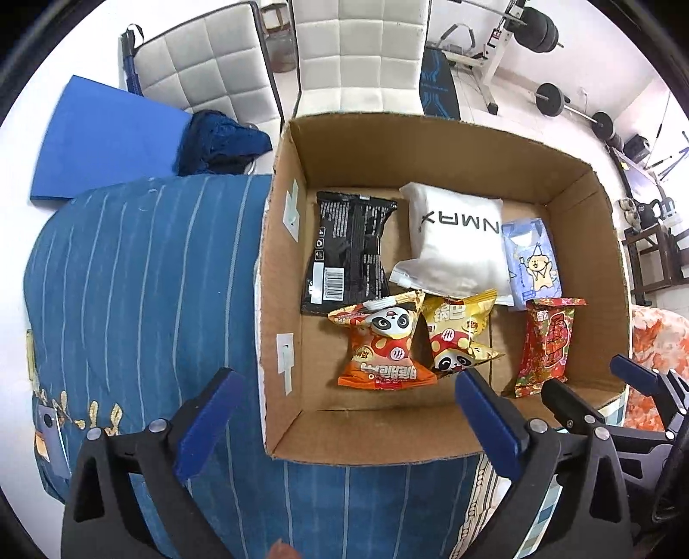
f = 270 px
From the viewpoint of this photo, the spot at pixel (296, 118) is 17 cm away.
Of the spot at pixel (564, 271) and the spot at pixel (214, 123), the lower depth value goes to the spot at pixel (564, 271).
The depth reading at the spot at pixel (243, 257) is 27 cm.
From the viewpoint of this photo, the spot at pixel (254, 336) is 25 cm away.
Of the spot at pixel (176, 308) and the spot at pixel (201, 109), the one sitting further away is the spot at pixel (201, 109).
